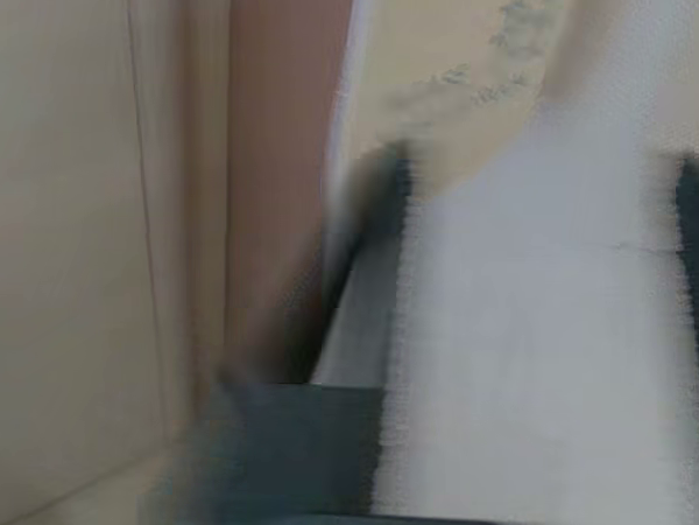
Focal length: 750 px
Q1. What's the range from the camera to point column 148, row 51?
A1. 62.4 centimetres

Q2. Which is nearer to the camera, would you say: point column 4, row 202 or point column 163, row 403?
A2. Point column 4, row 202

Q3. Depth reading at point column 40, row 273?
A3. 71.4 centimetres

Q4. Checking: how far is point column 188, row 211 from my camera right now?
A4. 76.2 centimetres

